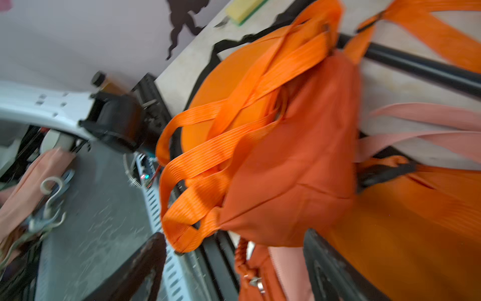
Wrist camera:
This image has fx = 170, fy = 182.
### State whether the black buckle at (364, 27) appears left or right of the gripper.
In the photo, the black buckle at (364, 27) is found to the right of the gripper.

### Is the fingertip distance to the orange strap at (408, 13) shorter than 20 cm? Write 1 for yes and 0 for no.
0

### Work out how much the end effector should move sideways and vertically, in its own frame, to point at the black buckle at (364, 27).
The alignment correction needed for the black buckle at (364, 27) in the gripper frame is 18.5 cm to the right and 12.0 cm up.

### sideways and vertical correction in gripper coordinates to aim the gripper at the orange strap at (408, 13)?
The in-plane displacement from the gripper axis to the orange strap at (408, 13) amounts to 25.4 cm to the right and 13.8 cm up.

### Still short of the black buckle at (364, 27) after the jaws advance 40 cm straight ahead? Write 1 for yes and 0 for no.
0

